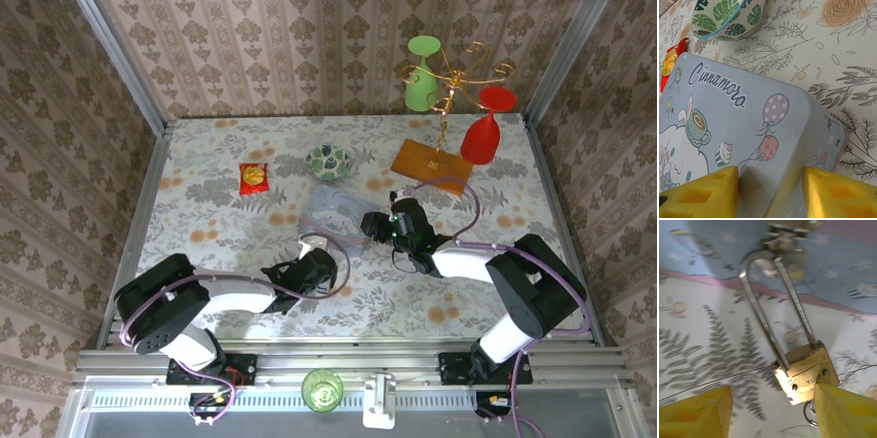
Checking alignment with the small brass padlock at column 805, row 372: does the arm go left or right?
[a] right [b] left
a
